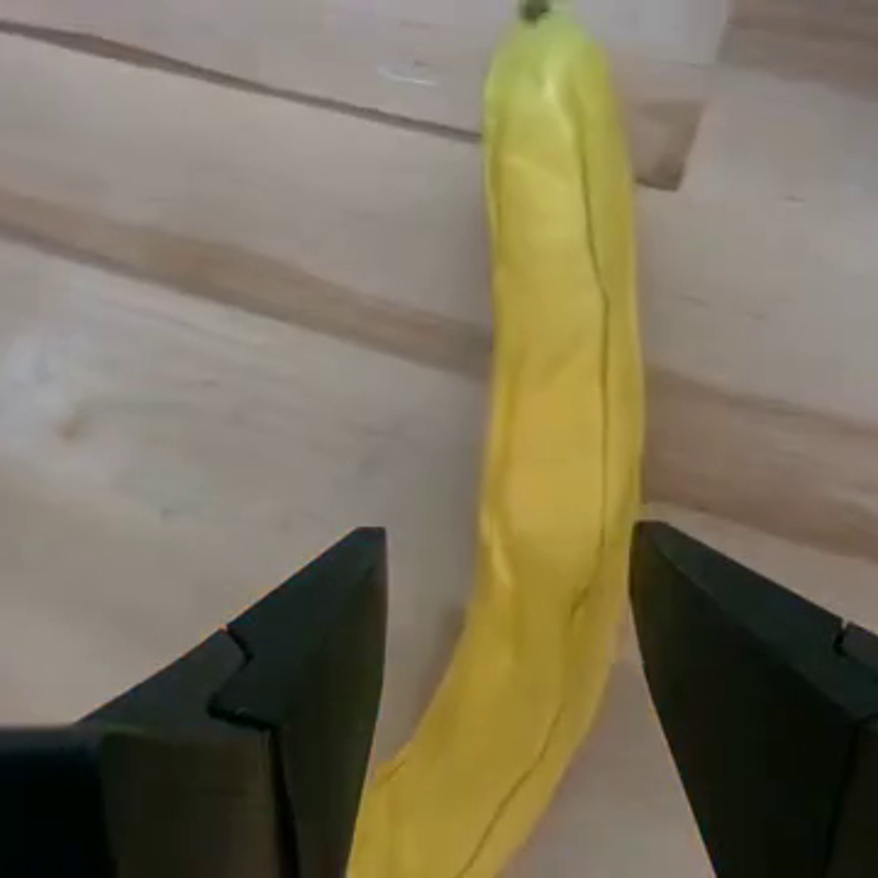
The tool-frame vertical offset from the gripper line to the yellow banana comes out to 0.054 meters down.
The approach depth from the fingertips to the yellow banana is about 0.013 meters.
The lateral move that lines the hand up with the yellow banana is 0.009 meters left.
